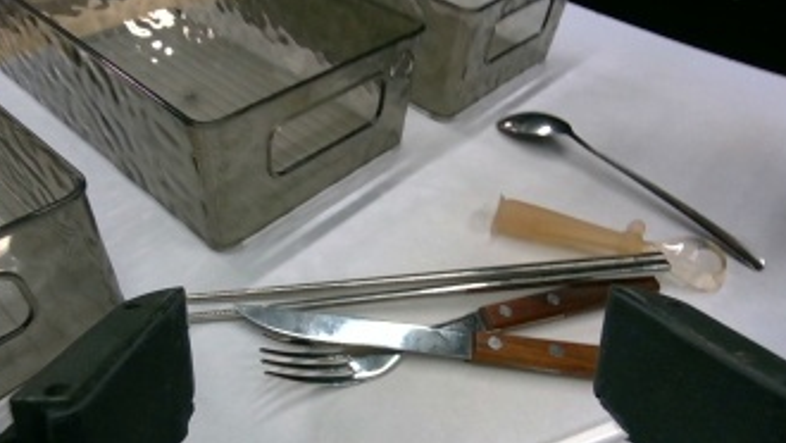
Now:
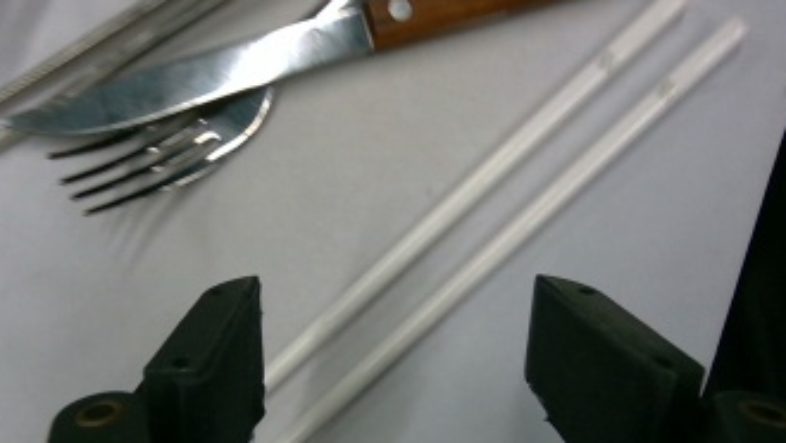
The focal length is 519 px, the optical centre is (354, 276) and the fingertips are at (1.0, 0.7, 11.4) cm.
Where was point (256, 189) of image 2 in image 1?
[365, 409]
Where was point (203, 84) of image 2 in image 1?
[361, 334]
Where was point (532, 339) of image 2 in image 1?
out of view
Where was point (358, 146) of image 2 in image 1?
[441, 411]
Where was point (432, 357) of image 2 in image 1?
out of view
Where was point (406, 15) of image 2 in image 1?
[497, 347]
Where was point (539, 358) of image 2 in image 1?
out of view
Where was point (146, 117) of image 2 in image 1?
[319, 338]
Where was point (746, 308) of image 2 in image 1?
out of view
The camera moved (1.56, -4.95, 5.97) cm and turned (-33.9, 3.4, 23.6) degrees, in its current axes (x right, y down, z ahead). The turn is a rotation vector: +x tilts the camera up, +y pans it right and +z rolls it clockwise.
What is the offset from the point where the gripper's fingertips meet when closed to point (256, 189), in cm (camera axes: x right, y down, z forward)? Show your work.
In image 1: (365, 409)
Lens distortion: small
Corrected for the turn = (365, 409) rotated by (33.9, -3.4, -23.6) degrees = (322, 91)
Shift in y = 91 - 189 = -98 px
Pixels from centre = 91 - 276 = -185 px
Depth = (focal length · move down - pixels from centre · move ahead) / shift = (519 · (-4.95) - (-185) · 5.97) / (-98) = (-2569.05 - (-1104.45)) / (-98) = -1464.6 / (-98) = 14.9 cm
Right of the camera = (x - centre x) · depth / focal length = (256 - 354) · 14.9 / 519 = -2.8 cm
Down from the camera = (y - centre y) · depth / focal length = (189 - 276) · 14.9 / 519 = -2.5 cm
From the fingertips = (right, down, depth) - fingertips = (-2.8, -2.5, 14.9) - (1.0, 0.7, 11.4) = (-3.8, -3.2, 3.5) cm
Between the fingers? no
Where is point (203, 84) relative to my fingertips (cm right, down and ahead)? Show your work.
In image 1: (361, 334)
Lens distortion: small
Corrected for the turn = (361, 334) rotated by (33.9, -3.4, -23.6) degrees = (285, 13)
Shift in x = 285 - 203 = 82 px
Pixels from centre = 285 - 354 = -69 px
Depth = (focal length · move right - pixels from centre · move ahead) / shift = (519 · 1.56 - (-69) · 5.97) / 82 = (809.64 - (-411.93)) / 82 = 1221.57 / 82 = 14.9 cm
Right of the camera = (x - centre x) · depth / focal length = (203 - 354) · 14.9 / 519 = -4.3 cm
Down from the camera = (y - centre y) · depth / focal length = (84 - 276) · 14.9 / 519 = -5.5 cm
From the fingertips = (right, down, depth) - fingertips = (-4.3, -5.5, 14.9) - (1.0, 0.7, 11.4) = (-5.3, -6.2, 3.5) cm
Between the fingers? no
